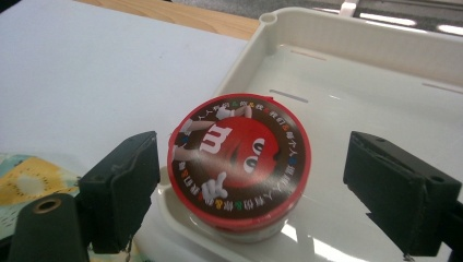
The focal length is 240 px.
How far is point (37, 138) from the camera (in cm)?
22.1
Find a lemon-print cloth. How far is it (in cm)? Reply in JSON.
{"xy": [33, 178], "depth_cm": 17.0}
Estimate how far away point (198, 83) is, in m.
0.234
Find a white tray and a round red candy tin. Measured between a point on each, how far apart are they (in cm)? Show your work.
White tray: at (365, 78), depth ≈ 20.9 cm
Round red candy tin: at (264, 147), depth ≈ 11.8 cm
Difference in the image plane ≈ 11.6 cm
Depth difference = 20.9 − 11.8 = 9.1 cm
Distance = √(difference in the image plane² + depth difference²) = √(11.6² + 9.1²) = 14.7 cm
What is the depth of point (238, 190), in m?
0.108
